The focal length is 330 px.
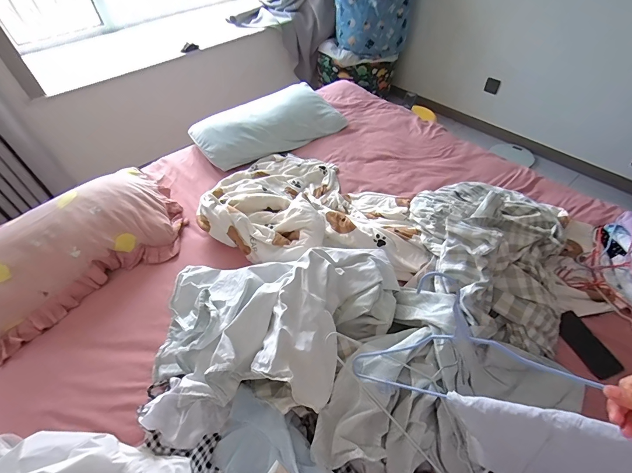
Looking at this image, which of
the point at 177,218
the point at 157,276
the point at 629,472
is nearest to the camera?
the point at 629,472

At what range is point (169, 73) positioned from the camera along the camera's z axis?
2.146m

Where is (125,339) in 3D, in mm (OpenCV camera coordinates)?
(-520, 280, 893)

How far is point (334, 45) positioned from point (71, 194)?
85.58 inches

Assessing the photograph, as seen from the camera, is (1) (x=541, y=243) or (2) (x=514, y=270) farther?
(1) (x=541, y=243)

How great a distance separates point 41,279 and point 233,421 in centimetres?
70.2

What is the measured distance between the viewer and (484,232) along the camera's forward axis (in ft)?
2.448

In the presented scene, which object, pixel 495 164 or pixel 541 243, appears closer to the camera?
pixel 541 243

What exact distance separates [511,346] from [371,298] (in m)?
0.365

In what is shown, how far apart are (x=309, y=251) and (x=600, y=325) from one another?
0.793 metres

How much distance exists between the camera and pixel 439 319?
0.711 meters

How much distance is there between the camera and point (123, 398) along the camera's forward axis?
31.25 inches

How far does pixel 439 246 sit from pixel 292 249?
0.411m

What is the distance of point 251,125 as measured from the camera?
144.2 centimetres

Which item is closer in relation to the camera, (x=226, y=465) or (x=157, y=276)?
(x=226, y=465)

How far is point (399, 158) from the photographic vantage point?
1.426 m

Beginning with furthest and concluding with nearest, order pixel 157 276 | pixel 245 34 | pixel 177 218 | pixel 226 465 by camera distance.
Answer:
pixel 245 34 > pixel 177 218 > pixel 157 276 > pixel 226 465

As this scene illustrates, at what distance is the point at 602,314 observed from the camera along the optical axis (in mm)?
876

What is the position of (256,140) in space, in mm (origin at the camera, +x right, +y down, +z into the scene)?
(-261, -419, 1433)

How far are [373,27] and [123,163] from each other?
6.430 feet

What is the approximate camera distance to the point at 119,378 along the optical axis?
2.691ft

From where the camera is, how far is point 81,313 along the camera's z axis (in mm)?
956

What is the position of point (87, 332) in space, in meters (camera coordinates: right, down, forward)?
(-0.638, 0.269, 0.915)
